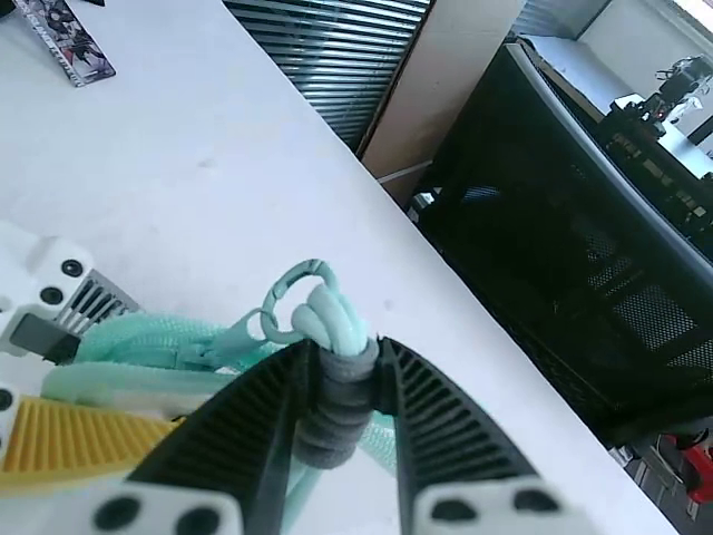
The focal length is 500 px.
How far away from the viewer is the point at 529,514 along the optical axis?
0.243ft

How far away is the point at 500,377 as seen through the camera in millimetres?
523

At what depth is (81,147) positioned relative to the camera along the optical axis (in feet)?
1.378

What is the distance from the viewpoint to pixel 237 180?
49.3 cm

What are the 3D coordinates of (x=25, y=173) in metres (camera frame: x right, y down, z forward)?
(-0.258, -0.071, 0.379)

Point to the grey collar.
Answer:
[332, 418]

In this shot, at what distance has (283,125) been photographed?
0.585 m

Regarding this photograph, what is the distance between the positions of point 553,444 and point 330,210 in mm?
331

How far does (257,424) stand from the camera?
0.101 metres

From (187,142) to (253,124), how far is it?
0.092 metres

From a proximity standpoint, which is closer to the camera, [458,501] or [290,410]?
[458,501]

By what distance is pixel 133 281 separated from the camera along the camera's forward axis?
1.220 ft

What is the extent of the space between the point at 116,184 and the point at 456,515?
0.421m

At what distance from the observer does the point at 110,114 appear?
45.8 centimetres

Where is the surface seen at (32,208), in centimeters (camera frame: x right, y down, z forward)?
(-24.3, -4.3, 36.6)

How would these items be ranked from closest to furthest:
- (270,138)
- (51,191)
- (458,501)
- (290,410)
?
(458,501)
(290,410)
(51,191)
(270,138)

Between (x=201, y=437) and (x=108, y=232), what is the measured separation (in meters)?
0.341
